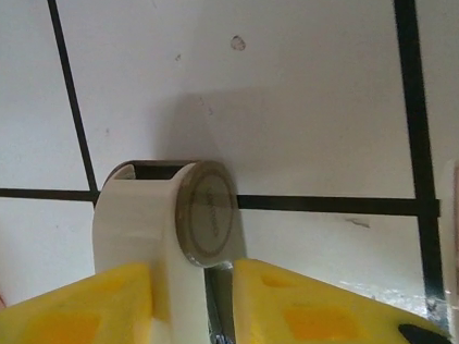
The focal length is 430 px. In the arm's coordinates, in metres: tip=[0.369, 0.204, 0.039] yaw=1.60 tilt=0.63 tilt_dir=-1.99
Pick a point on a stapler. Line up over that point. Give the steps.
Stapler: pixel (168, 225)
Going straight down, the gripper lands at: (193, 281)
Gap right in the picture ≈ -0.006 m
Gap up in the picture ≈ 0.012 m
Picture right, in the arm's axes = (cos(yaw), sin(yaw)) = (cos(1.60), sin(1.60)) = (-0.029, 1.000)
Picture up, in the arm's axes = (-sin(yaw), cos(yaw)) = (-1.000, -0.029)
Move = gap right · picture right + gap up · picture up = -0.006 · (-0.029, 1.000) + 0.012 · (-1.000, -0.029) = (-0.012, -0.006) m
New position = tip + move = (0.369, 0.204) + (-0.012, -0.006) = (0.357, 0.198) m
Length of the move = √((-0.012)² + (-0.006)²) = 0.013 m
Lined up before the move (within 0.02 m)? 0.013 < 0.02, so yes
